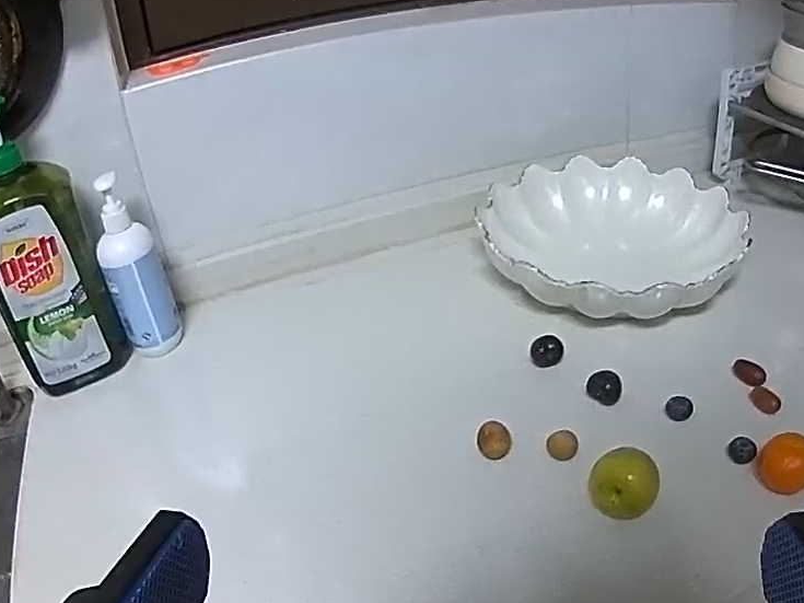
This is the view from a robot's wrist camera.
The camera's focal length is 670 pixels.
Input: Which direction would be a mistaken instruction for sliding from the orange at pixel (787, 462) over to the green apple in this image, right or left?
A. left
B. right
Output: B
Input: Copying the photo's arrangement of the green apple and the orange at pixel (787, 462) onto a shelf, which side would the green apple occupy, right or left?
A. left
B. right
Output: A
